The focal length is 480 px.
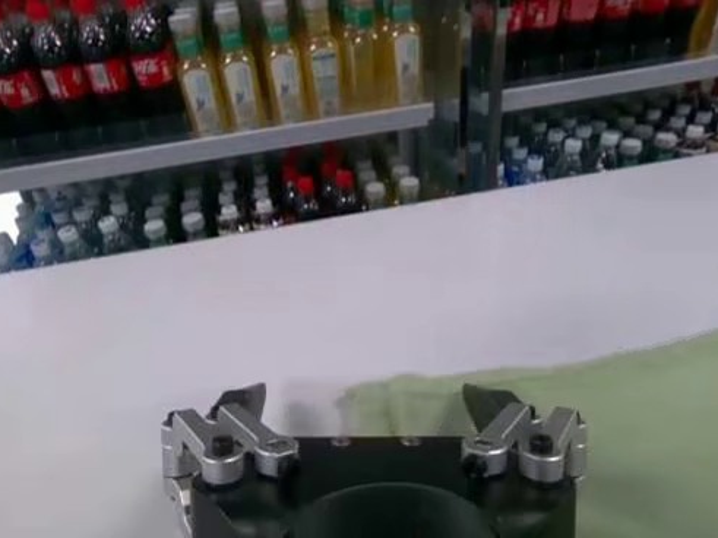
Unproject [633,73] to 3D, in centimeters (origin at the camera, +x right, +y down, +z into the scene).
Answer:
(51.8, -36.8, 93.6)

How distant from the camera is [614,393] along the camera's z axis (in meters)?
0.229

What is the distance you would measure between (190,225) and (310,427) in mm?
774

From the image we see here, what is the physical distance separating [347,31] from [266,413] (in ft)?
2.527

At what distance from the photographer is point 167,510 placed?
0.628 ft

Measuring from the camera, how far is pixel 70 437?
0.224 m

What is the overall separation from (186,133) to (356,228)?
0.604 metres

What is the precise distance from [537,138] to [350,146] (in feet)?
1.370

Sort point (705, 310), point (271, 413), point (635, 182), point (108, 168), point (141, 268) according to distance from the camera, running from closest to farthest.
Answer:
point (271, 413)
point (705, 310)
point (141, 268)
point (635, 182)
point (108, 168)

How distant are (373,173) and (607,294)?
772 millimetres

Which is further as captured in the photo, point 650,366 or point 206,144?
point 206,144

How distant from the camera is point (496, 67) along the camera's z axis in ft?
2.546

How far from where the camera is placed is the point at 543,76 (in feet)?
3.068

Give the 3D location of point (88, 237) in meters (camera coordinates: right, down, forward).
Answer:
(-0.519, -0.060, 0.898)

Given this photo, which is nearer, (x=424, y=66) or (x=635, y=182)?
(x=635, y=182)

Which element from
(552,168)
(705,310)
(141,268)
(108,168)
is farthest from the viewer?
(552,168)

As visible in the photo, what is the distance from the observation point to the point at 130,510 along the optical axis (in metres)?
0.192

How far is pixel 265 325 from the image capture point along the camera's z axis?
284mm

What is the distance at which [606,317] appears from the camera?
0.271 meters

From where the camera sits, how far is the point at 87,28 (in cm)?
73.5

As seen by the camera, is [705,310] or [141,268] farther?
[141,268]

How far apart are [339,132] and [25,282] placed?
2.062 feet

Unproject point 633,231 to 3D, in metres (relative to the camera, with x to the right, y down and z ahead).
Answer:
(0.189, -0.026, 0.341)
